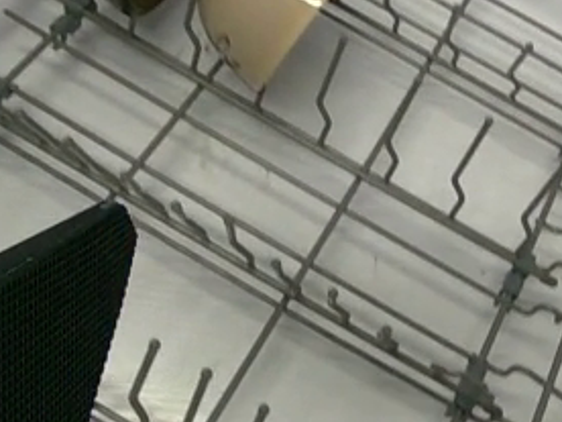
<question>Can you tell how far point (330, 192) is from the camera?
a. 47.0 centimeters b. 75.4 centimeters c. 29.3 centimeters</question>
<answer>a</answer>
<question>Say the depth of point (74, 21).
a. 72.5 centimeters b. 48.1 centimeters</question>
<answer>b</answer>
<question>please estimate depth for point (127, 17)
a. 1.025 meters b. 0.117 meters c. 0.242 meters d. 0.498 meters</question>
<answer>d</answer>
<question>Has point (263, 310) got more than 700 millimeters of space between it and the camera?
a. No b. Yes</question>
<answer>a</answer>
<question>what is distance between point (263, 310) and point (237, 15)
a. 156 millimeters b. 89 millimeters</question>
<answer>a</answer>
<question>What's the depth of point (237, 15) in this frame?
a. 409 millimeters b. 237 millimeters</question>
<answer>a</answer>
